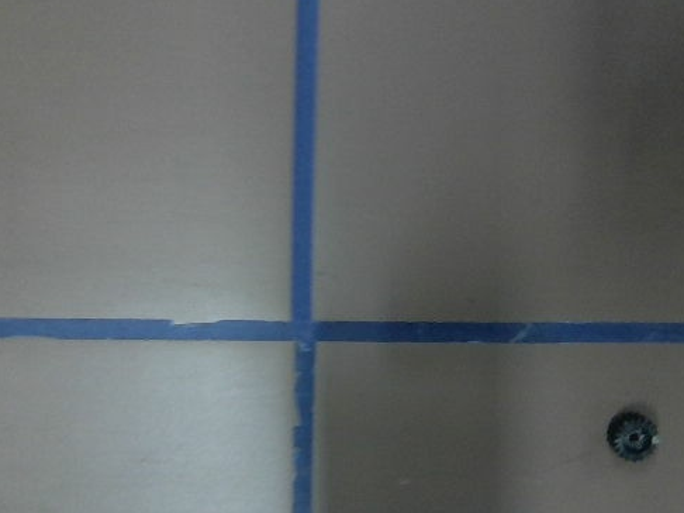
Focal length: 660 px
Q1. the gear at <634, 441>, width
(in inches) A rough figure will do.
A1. Around 1 inch, I'd say.

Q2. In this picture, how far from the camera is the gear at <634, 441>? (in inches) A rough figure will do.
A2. Looks like 13 inches.

